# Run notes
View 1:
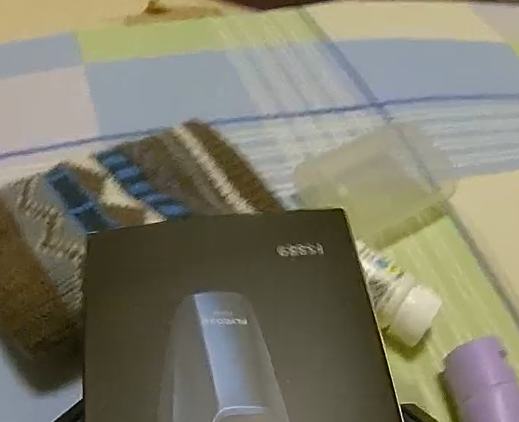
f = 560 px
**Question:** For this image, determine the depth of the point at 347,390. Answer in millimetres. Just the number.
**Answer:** 117

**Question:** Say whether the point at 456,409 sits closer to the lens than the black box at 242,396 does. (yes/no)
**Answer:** no

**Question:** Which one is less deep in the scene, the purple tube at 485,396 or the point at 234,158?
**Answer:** purple tube at 485,396

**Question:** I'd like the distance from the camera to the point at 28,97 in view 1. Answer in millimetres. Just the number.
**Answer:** 315

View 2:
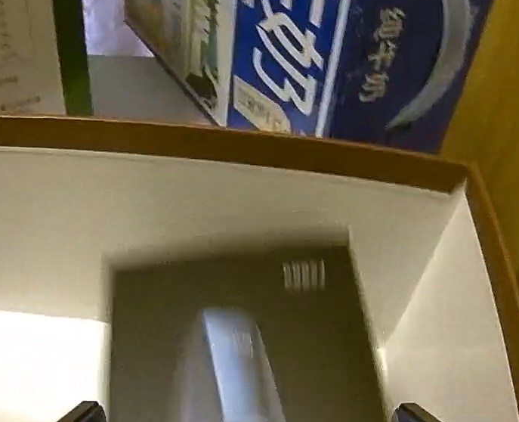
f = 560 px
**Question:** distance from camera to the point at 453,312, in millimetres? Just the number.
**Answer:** 181

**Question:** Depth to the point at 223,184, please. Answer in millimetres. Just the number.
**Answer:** 190

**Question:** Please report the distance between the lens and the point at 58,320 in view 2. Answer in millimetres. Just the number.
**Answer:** 251

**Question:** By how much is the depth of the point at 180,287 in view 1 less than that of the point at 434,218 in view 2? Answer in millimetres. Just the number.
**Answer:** 62

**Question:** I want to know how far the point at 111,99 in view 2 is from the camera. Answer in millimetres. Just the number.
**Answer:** 389

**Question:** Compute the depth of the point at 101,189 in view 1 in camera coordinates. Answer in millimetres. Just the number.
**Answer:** 230

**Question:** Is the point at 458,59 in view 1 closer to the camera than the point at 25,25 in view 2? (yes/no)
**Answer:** no

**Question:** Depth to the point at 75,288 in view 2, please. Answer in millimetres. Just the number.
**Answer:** 233

